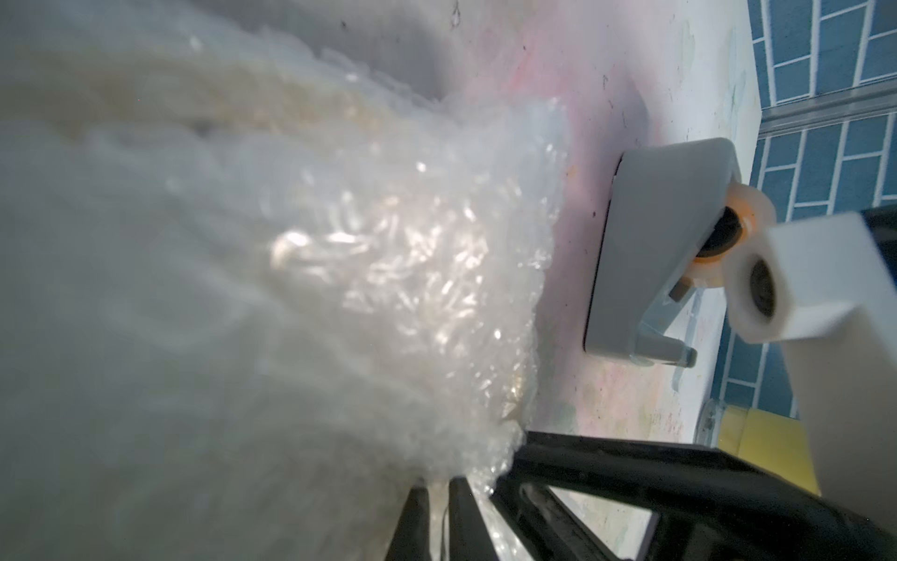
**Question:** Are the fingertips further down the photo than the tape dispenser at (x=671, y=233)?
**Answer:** yes

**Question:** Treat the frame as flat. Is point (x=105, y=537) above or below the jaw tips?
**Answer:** below

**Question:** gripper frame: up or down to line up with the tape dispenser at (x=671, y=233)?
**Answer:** up

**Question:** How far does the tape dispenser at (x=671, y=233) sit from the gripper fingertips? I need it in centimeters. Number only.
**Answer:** 15.3

